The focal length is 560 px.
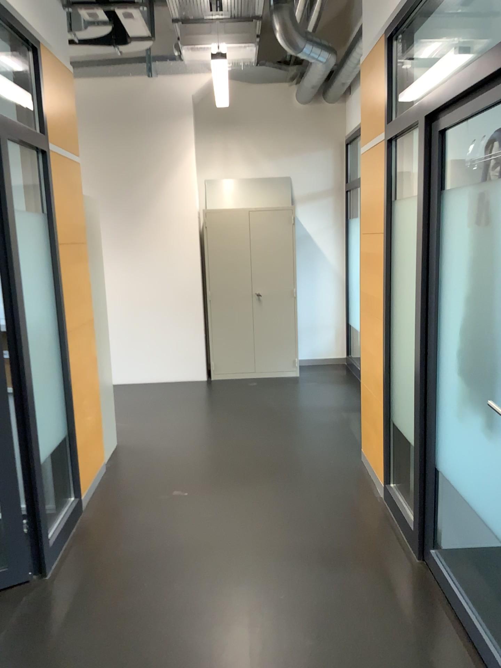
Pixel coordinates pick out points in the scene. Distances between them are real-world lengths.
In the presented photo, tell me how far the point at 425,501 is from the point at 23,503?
187 cm

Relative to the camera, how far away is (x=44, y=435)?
2.90m

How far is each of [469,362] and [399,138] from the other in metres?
1.39

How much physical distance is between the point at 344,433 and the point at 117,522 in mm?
2023

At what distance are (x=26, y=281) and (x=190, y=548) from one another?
5.11 ft

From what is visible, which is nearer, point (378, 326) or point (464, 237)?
point (464, 237)

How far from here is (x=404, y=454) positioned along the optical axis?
3.01 metres

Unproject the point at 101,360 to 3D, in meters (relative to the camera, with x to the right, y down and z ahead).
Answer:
(-1.06, 0.24, 4.01)

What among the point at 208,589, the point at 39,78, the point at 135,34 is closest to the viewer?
the point at 208,589

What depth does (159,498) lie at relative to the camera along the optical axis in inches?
135

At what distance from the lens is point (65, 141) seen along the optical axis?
313 centimetres

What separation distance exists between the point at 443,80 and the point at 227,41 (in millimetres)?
2866

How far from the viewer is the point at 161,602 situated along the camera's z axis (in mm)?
2445

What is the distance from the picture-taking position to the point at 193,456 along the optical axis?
409 centimetres

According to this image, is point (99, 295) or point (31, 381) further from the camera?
point (99, 295)

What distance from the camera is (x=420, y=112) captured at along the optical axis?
2.33 m

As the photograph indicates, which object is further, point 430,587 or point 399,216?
point 399,216

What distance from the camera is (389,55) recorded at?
291 cm

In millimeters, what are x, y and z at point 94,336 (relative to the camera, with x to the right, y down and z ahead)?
(-1071, 69, 3838)

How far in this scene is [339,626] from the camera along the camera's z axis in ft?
7.45

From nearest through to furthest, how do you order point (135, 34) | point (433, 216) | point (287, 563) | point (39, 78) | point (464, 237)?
1. point (464, 237)
2. point (433, 216)
3. point (287, 563)
4. point (39, 78)
5. point (135, 34)

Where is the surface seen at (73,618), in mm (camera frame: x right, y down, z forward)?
(-746, 1234, 2357)

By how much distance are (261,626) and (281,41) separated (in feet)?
13.5
